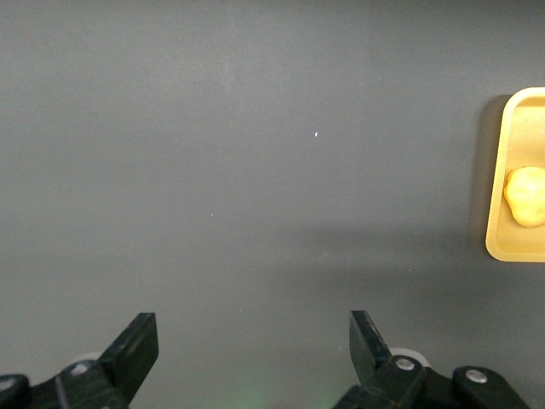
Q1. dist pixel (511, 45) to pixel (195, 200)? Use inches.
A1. Approximately 21.2 inches.

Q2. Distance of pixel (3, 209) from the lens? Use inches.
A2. The camera is 22.9 inches from pixel (3, 209).

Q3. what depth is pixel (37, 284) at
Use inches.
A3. The camera is 24.0 inches from pixel (37, 284).

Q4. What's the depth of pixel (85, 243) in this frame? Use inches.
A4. Maybe 23.1 inches.

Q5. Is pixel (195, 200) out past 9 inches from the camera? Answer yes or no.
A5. Yes.

